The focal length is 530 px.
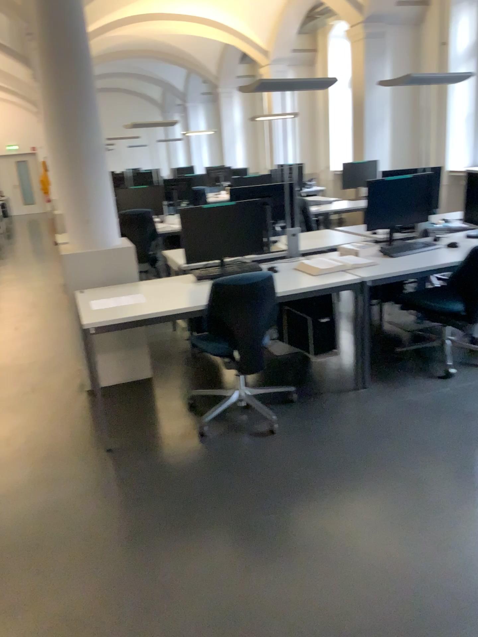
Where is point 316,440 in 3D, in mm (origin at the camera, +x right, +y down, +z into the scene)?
(413, 681, 2814)

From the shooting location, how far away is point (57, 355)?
14.1ft

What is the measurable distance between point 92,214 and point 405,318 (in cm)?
242

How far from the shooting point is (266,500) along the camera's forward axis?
2.36 m

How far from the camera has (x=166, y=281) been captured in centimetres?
333

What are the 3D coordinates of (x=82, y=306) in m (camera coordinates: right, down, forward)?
(-0.87, -0.03, 2.97)

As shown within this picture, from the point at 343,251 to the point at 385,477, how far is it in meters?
1.83

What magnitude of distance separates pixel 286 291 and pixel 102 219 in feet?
4.53

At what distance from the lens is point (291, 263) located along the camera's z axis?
3572 mm

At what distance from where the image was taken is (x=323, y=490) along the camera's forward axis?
7.87 feet

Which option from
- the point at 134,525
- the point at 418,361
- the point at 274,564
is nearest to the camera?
the point at 274,564

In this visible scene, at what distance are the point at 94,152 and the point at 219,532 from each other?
8.12ft

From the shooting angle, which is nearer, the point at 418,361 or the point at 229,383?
the point at 229,383

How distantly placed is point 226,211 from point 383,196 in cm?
122

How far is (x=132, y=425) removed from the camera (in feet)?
10.3

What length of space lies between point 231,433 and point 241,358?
417 millimetres

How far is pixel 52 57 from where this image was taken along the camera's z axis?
323cm

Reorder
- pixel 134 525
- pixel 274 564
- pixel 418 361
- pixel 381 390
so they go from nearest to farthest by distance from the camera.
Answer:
pixel 274 564
pixel 134 525
pixel 381 390
pixel 418 361

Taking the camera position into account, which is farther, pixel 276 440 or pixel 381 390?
pixel 381 390

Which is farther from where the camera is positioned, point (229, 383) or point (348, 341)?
point (348, 341)

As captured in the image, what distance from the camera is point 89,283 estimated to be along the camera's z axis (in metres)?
3.48

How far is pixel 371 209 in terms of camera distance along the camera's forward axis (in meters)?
3.91

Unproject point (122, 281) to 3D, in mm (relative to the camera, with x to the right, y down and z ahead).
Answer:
(-771, -202, 3545)
